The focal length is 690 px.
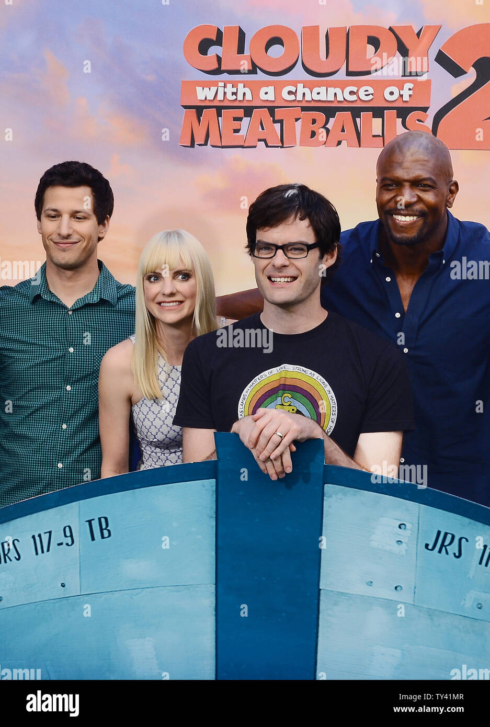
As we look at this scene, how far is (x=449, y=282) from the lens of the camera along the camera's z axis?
2570 mm

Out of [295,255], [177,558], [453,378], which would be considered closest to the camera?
[177,558]

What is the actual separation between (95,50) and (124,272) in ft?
2.84

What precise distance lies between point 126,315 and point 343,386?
1003 mm

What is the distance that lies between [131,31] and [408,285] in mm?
1460

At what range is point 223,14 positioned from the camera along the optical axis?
267 cm

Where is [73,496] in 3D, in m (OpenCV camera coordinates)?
(-0.40, 0.31, 1.62)

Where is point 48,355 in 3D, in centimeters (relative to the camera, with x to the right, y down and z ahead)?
(-72, -3, 254)

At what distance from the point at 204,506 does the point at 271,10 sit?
6.58 ft

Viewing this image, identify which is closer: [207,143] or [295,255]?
[295,255]

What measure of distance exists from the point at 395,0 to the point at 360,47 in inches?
8.5

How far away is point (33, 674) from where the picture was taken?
1.71 metres

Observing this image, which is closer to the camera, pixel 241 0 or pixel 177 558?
pixel 177 558

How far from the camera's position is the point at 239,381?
2.05m

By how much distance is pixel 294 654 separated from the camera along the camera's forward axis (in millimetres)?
1649

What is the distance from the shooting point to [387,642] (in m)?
1.64

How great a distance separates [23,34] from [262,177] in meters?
1.09

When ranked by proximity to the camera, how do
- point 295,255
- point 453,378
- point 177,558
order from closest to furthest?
point 177,558, point 295,255, point 453,378

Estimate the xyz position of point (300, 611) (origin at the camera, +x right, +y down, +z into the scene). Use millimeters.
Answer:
(130, 582, 1632)

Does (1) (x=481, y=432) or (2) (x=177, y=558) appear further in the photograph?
(1) (x=481, y=432)

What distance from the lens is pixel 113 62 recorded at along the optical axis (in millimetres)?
2727

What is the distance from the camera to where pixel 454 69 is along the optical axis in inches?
105

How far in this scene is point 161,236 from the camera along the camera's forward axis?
233cm
